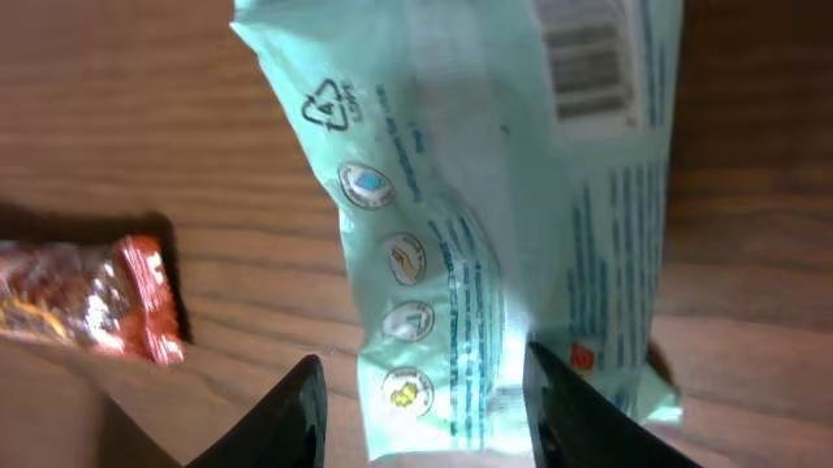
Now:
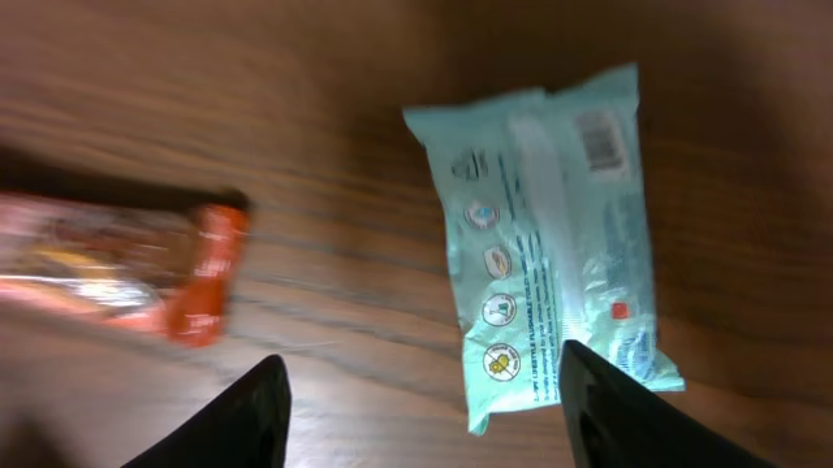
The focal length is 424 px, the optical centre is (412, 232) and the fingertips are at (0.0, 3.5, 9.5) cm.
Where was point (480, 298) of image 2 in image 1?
[380, 307]
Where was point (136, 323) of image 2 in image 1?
[110, 349]
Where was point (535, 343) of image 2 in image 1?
[458, 371]
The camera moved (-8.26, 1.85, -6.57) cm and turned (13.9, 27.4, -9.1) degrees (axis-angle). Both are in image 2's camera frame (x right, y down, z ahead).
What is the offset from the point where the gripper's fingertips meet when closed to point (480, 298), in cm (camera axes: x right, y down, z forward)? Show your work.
In image 1: (380, 307)
Lens distortion: small
With the camera's turn undone = (380, 307) rotated by (-13.9, -27.4, 9.1) degrees = (110, 421)
Parallax in x = 110 - 480 = -370 px
Pixels from centre = 110 - 412 = -302 px
Depth = (focal length × move right - pixels from centre × move ahead) / parallax = (424 × (-8.26) - (-302) × (-6.57)) / (-370) = (-3502.24 - 1984.14) / (-370) = -5486.38 / (-370) = 14.8 cm
Right of the camera = (x - centre x) × depth / focal length = (480 - 412) × 14.8 / 424 = 2.4 cm
Down from the camera = (y - centre y) × depth / focal length = (298 - 232) × 14.8 / 424 = 2.3 cm
From the fingertips = (right, down, depth) - fingertips = (2.4, 2.3, 14.8) - (0.0, 3.5, 9.5) = (2.4, -1.2, 5.3) cm
Between the fingers? no
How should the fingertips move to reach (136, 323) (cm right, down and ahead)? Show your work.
In image 1: (110, 349)
Lens distortion: small
With the camera's turn undone = (110, 349) rotated by (-13.9, -27.4, 9.1) degrees = (-587, 508)
Parallax in x = -587 - 136 = -723 px
Pixels from centre = -587 - 412 = -999 px
Depth = (focal length × move right - pixels from centre × move ahead) / parallax = (424 × (-8.26) - (-999) × (-6.57)) / (-723) = (-3502.24 - 6563.43) / (-723) = -10065.67 / (-723) = 13.9 cm
Right of the camera = (x - centre x) × depth / focal length = (136 - 412) × 13.9 / 424 = -9.0 cm
Down from the camera = (y - centre y) × depth / focal length = (323 - 232) × 13.9 / 424 = 3.0 cm
From the fingertips = (right, down, depth) - fingertips = (-9.0, 3.0, 13.9) - (0.0, 3.5, 9.5) = (-9.0, -0.5, 4.4) cm
Between the fingers? no
